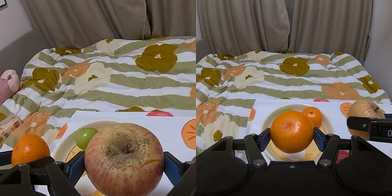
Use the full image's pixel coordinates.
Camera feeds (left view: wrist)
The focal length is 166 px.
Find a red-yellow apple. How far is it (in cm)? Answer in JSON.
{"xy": [124, 160], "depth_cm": 11.0}
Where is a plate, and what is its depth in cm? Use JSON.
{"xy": [60, 149], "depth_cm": 35.2}
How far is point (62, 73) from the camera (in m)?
1.113
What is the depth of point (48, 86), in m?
1.026
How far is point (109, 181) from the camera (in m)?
0.104
